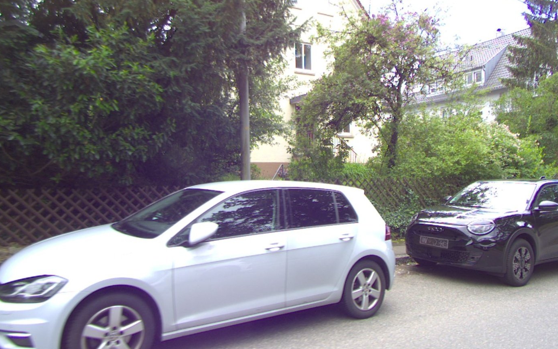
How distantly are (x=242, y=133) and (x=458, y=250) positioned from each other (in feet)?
12.8

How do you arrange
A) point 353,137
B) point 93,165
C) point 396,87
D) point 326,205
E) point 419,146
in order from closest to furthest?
point 326,205 → point 93,165 → point 419,146 → point 396,87 → point 353,137

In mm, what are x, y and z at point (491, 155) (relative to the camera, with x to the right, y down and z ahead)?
(6349, -533, 12131)

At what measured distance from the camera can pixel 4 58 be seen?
5468 millimetres

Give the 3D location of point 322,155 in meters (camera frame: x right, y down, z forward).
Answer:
(1.36, -0.58, 12.55)

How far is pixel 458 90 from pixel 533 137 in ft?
16.4

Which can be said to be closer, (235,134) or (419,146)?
(235,134)

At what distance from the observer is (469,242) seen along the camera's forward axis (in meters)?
5.83

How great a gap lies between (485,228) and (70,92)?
5.94m

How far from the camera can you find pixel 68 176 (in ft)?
20.5

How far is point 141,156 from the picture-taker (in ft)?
19.9

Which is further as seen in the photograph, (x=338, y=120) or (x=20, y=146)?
(x=338, y=120)

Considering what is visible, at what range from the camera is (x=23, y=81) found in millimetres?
5246

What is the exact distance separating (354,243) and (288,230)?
86 cm

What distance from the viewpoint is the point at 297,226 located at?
3.92 metres

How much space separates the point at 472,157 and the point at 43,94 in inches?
388

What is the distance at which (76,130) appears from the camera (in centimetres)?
522

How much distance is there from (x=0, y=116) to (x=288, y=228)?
13.6 ft

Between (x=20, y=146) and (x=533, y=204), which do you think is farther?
(x=533, y=204)

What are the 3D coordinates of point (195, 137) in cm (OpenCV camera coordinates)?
(-150, -64, 706)

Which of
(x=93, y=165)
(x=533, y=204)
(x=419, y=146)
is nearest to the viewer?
(x=93, y=165)

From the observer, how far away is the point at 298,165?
1170 centimetres

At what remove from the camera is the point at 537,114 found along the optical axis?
1505 cm
